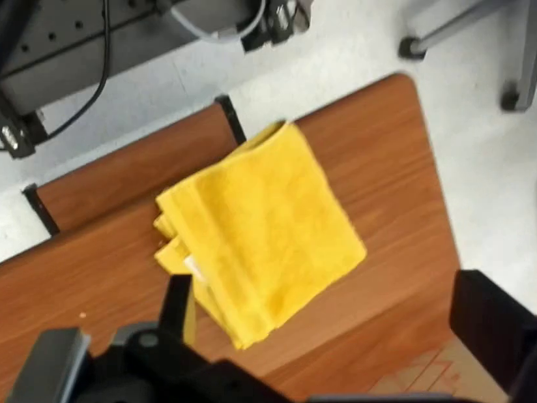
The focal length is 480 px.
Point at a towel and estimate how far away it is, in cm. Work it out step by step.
Location: (255, 225)
Opposite edges: (211, 167), (298, 309)
Size in the image = √((298 - 211)² + (309 - 167)²) = 167 px
Real size ≈ 17.2 cm
Depth = focal length × real size / size in the image = 480 × 17.2 / 167 = 49.4 cm
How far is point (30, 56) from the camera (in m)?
0.421
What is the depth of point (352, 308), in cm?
54.0
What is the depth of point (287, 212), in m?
0.473
